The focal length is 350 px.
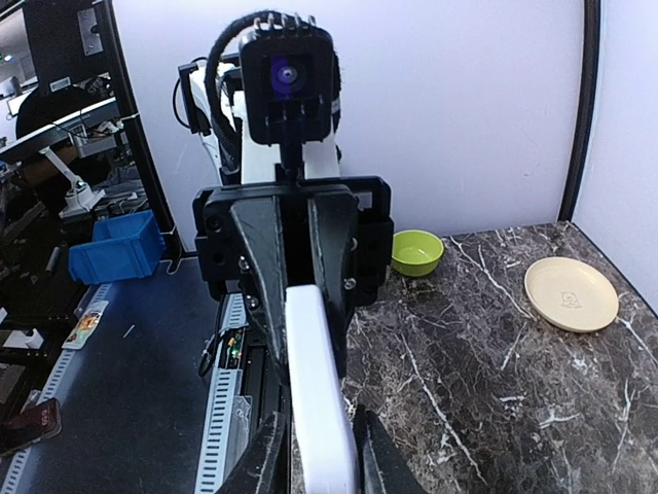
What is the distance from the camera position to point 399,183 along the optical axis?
2.465ft

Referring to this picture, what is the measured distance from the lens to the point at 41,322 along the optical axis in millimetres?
641

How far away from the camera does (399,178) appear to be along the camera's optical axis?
2.440 ft

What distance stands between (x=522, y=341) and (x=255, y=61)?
0.568 meters

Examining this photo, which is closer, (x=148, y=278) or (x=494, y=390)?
(x=494, y=390)

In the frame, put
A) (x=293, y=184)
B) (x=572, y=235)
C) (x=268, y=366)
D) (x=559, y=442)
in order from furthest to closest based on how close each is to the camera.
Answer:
(x=572, y=235) > (x=268, y=366) > (x=559, y=442) > (x=293, y=184)

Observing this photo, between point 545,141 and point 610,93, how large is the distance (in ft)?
0.679

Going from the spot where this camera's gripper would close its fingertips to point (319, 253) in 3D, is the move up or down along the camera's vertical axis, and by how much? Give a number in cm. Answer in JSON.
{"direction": "up", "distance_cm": 5.0}

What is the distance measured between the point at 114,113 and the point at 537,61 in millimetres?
994

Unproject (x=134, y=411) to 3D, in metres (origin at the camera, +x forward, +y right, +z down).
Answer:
(0.470, -0.297, 0.261)

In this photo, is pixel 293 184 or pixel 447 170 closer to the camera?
pixel 293 184

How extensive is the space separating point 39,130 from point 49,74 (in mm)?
143

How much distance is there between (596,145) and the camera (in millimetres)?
634

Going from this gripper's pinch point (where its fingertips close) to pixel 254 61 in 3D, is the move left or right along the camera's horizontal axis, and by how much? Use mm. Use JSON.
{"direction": "left", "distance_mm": 25}

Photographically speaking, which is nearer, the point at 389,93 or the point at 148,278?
the point at 389,93

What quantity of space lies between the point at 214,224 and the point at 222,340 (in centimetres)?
46.8

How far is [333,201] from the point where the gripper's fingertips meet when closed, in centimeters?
9.4

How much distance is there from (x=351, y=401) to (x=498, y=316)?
11.67 inches

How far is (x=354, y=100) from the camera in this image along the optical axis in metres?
0.644

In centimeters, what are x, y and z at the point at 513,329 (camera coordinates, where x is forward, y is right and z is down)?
(52.3, 32.7, 13.8)

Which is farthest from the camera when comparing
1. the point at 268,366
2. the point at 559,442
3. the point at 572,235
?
the point at 572,235

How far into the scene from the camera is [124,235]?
0.810 m

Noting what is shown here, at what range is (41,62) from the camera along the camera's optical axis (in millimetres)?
547

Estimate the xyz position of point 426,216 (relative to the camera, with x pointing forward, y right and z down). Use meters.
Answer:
(0.799, 0.250, -0.073)

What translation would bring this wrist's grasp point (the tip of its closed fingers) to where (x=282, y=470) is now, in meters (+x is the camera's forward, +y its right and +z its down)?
(-0.023, -0.009, 0.000)

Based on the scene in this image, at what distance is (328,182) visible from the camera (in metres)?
0.175

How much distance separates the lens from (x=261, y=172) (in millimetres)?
177
